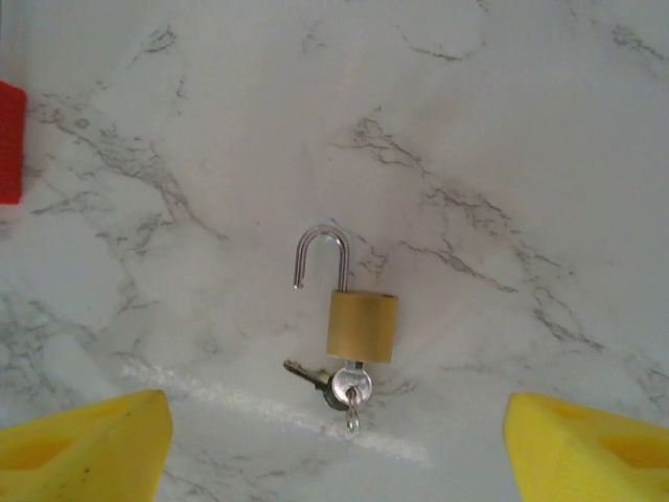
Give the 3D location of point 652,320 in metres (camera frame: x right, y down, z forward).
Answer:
(0.119, 0.025, 0.153)

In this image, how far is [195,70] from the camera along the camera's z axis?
0.511 feet

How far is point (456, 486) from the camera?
0.532ft

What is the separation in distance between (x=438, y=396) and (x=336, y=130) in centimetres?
11.0

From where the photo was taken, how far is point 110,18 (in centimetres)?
15.6

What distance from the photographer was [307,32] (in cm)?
15.2

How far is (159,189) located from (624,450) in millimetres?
160

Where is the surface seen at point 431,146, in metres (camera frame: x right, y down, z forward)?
(0.036, -0.040, 0.153)

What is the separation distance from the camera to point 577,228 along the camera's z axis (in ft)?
0.498

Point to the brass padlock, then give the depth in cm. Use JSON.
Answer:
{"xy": [363, 325], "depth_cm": 14.8}

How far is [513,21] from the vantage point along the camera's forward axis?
0.147 metres

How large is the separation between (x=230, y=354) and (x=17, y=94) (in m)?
0.129

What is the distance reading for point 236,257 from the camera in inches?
6.32

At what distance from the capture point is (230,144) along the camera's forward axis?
0.516 ft

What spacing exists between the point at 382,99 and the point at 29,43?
0.139 meters
